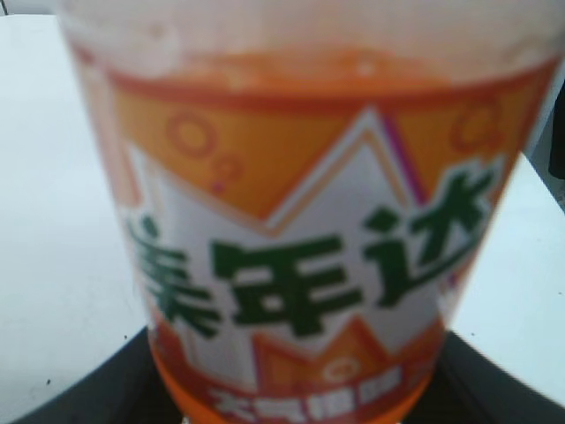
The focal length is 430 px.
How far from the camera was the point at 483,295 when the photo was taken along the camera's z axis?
0.204 metres

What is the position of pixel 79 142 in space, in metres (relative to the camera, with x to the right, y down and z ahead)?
(-0.137, -0.037, 0.295)

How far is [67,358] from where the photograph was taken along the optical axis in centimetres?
17.7

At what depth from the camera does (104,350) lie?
0.592ft

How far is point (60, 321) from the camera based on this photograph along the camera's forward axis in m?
0.190

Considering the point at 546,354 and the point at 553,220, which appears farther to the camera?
the point at 553,220

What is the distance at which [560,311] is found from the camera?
0.652 feet

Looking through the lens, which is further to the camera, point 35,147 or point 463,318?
point 35,147

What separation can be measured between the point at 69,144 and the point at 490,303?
0.269 meters

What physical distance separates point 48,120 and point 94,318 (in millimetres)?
187

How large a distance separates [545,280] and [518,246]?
0.023 metres

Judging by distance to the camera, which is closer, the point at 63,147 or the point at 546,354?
the point at 546,354

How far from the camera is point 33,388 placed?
16.7 cm

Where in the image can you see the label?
(300, 222)

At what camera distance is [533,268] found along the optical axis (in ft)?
0.716

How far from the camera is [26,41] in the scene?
426 mm

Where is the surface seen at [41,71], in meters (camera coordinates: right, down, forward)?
(-0.208, -0.109, 0.378)

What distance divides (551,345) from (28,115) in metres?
0.352
